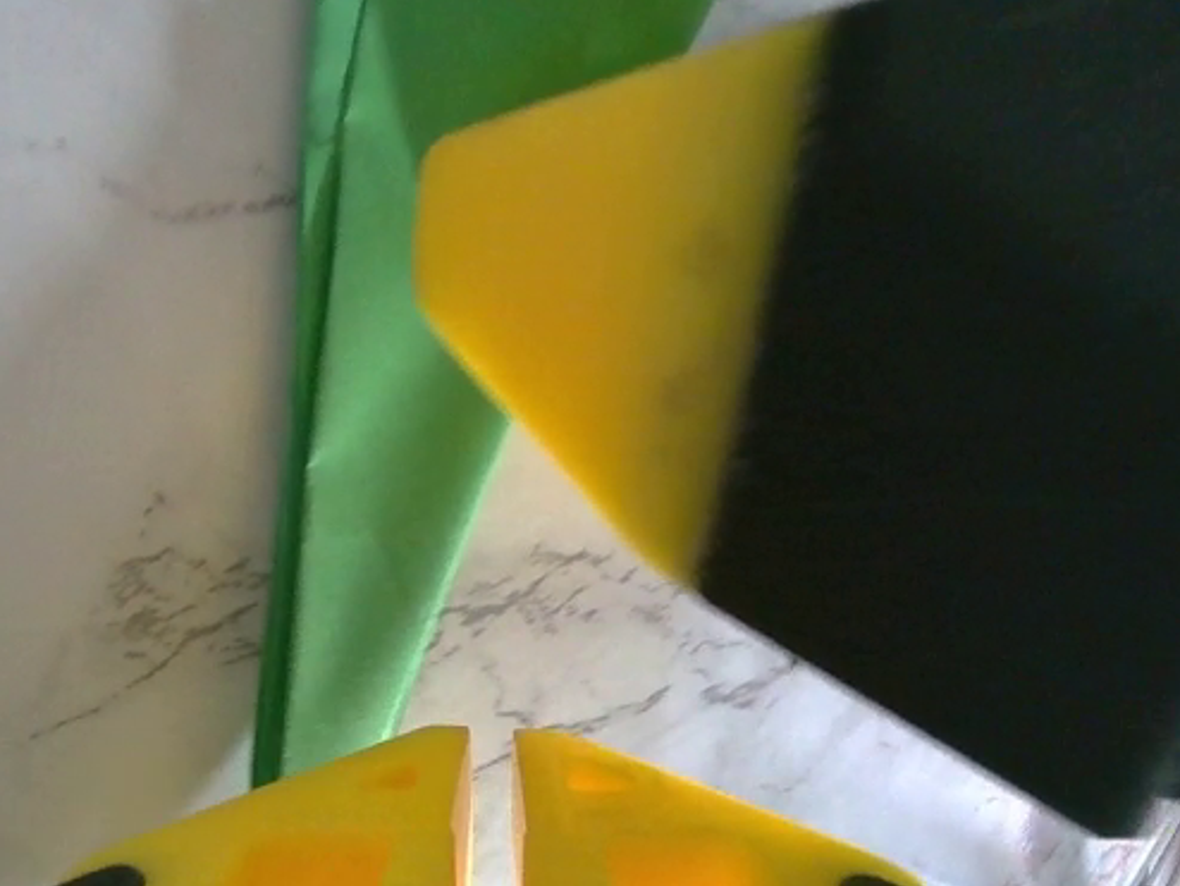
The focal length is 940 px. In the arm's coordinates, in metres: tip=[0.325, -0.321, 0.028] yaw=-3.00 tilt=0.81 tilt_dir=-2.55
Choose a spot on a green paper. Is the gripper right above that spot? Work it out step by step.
Green paper: pixel (457, 22)
Spot straight below the gripper: (403, 728)
Error right in the picture ≈ 0.006 m
Error up in the picture ≈ 0.075 m
Picture right, in the arm's axes = (cos(yaw), sin(yaw)) = (cos(-3.00), sin(-3.00)) = (-0.990, -0.141)
Picture up, in the arm's axes = (-sin(yaw), cos(yaw)) = (0.141, -0.990)
Move = error right · picture right + error up · picture up = 0.006 · (-0.990, -0.141) + 0.075 · (0.141, -0.990) = (0.005, -0.075) m
Target = tip + move = (0.325, -0.321) + (0.005, -0.075) = (0.330, -0.396) m
Distance to move = √(0.005² + (-0.075)²) = 0.075 m
Lined up (within 0.02 m)? 0.075 ≥ 0.02, so no
